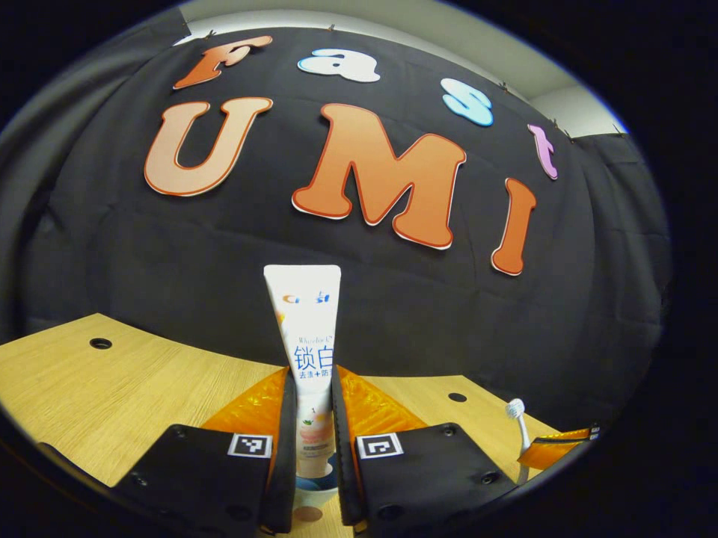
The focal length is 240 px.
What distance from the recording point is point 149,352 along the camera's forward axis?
332mm

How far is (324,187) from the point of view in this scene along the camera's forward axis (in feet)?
1.515

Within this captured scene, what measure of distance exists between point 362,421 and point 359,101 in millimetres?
652

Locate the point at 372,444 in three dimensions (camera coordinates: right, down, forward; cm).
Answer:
(0.9, 6.9, 6.3)

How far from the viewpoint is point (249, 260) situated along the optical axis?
446mm

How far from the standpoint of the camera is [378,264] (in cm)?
51.6

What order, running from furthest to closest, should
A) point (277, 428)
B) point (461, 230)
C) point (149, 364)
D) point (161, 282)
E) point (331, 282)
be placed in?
point (461, 230), point (161, 282), point (149, 364), point (331, 282), point (277, 428)

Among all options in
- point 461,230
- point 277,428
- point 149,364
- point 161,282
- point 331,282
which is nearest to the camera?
point 277,428

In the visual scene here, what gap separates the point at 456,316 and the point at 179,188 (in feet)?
2.484

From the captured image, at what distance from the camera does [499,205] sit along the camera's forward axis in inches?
23.11

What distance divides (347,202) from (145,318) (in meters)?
0.570

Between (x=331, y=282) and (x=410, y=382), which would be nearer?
(x=331, y=282)

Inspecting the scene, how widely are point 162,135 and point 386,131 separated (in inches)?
21.33

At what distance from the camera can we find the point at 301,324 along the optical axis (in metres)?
0.112

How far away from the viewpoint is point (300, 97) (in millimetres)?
416

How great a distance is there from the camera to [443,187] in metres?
0.530

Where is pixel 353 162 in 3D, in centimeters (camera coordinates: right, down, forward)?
(-0.3, -25.8, 46.8)

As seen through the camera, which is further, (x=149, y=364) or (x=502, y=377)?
(x=502, y=377)

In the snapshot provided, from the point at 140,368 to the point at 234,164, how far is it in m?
0.514

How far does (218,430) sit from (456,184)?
2.136 feet

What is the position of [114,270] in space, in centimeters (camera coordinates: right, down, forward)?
(-58.5, -0.2, 35.0)

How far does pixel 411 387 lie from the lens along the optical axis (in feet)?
1.766

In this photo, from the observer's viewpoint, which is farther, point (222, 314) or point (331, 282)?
point (222, 314)
